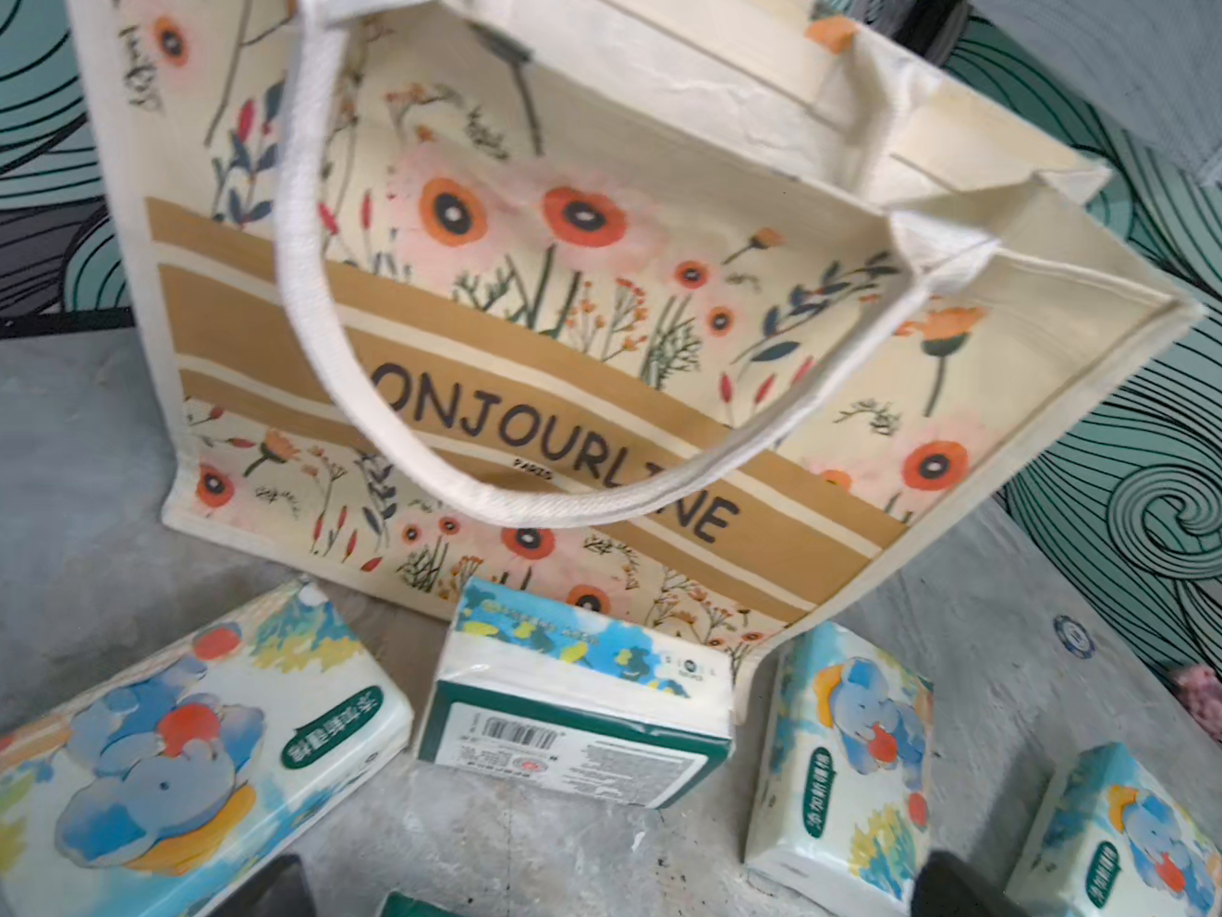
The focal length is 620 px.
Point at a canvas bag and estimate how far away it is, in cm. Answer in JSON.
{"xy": [603, 291], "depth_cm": 24.9}
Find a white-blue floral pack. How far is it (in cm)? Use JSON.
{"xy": [140, 796], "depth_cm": 23.2}
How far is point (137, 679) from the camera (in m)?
0.25
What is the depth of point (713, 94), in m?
0.27
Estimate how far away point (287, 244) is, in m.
0.20
